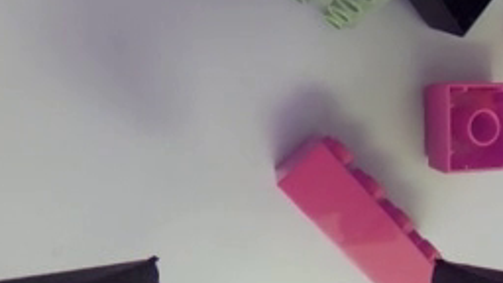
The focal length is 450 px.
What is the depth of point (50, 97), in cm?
15.6
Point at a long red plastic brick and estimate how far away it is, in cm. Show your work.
Pixel: (329, 187)
Edge pixels: (336, 245), (384, 198)
Size in pixels = √((384 - 336)² + (245 - 198)²) = 67 px
True size ≈ 2.1 cm
Distance = focal length · true size / size in pixels = 450 · 2.1 / 67 = 14.1 cm
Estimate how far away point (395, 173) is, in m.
0.170
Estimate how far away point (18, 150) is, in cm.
15.7
